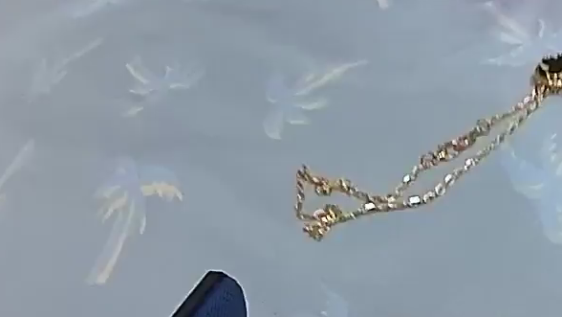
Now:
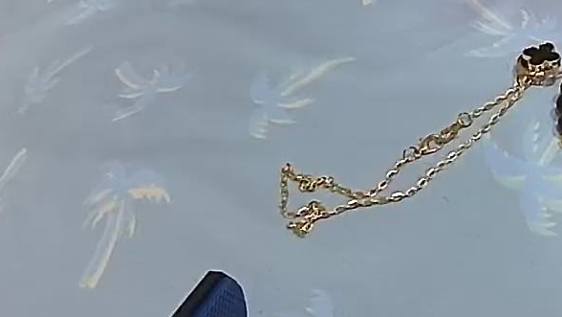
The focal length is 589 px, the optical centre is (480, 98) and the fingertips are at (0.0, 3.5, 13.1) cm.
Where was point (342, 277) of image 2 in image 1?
[355, 280]
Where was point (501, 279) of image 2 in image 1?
[518, 288]
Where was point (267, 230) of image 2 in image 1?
[282, 232]
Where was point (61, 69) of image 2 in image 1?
[70, 61]
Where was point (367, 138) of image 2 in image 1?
[383, 142]
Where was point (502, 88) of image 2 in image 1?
[520, 97]
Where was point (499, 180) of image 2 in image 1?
[517, 189]
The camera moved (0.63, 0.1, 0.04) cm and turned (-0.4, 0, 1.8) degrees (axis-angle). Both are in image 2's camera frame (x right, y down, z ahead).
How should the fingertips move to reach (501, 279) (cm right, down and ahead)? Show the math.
In image 1: (518, 288)
Lens distortion: small
With the camera's turn undone = (518, 288) rotated by (0.4, 0, -1.8) degrees = (524, 282)
Disparity in x = 524 - 501 = 23 px
Pixels from centre = 524 - 480 = 44 px
Depth = (focal length * move right - pixels from centre * move ahead) / disparity = (589 * 0.63 - 44 * 0.04) / 23 = (371.07 - 1.76) / 23 = 369.31 / 23 = 16.1 cm
Right of the camera ~ 0.6 cm
Down from the camera ~ 5.1 cm
From the fingertips = (right, down, depth) - fingertips = (0.6, 5.1, 16.1) - (0.0, 3.5, 13.1) = (0.6, 1.6, 3.0) cm
Between the fingers? no
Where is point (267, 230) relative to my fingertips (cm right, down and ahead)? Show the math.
In image 1: (282, 232)
Lens distortion: too large to triangulate
Depth ~ 17.4 cm
Right of the camera ~ -6.7 cm
Down from the camera ~ 4.2 cm
From the fingertips = (right, down, depth) - fingertips = (-6.7, 4.2, 17.4) - (0.0, 3.5, 13.1) = (-6.7, 0.7, 4.3) cm
Between the fingers? no
